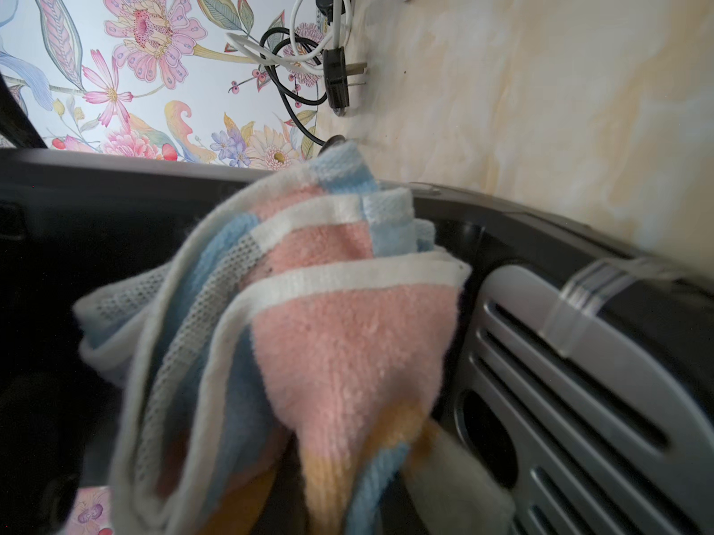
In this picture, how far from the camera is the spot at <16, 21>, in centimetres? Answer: 41.7 centimetres.
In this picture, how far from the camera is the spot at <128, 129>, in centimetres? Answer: 51.7 centimetres.
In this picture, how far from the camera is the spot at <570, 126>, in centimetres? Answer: 9.8 centimetres.
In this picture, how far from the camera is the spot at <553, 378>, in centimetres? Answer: 7.5 centimetres.
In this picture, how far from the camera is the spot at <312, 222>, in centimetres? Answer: 7.3 centimetres.
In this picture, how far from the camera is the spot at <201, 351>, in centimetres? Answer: 7.2 centimetres.
